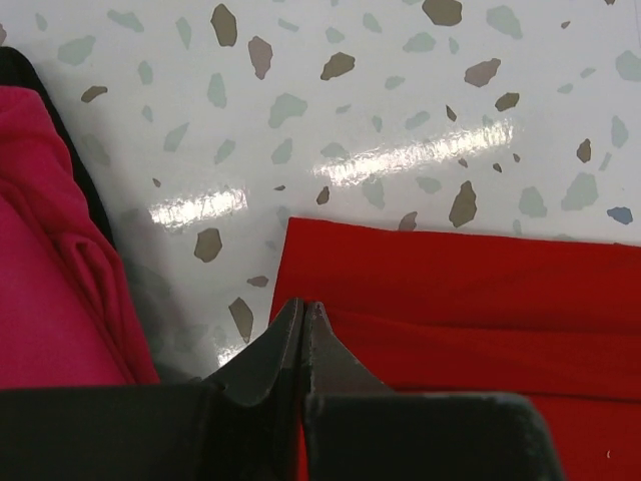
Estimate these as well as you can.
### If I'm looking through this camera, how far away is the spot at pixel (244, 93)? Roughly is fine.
20 centimetres

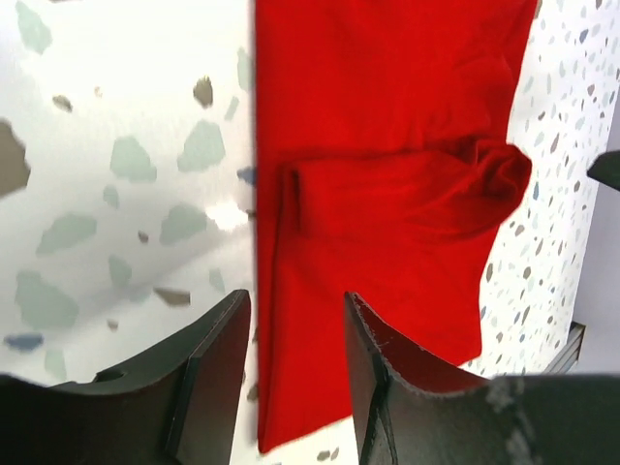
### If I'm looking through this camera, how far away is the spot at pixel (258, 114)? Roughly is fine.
17 centimetres

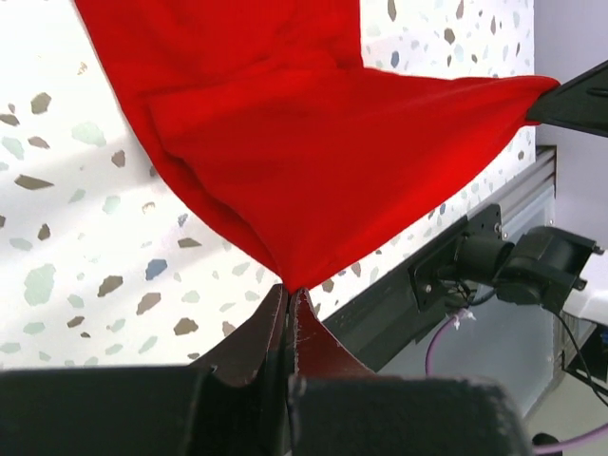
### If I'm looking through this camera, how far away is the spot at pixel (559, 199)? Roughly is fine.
66 centimetres

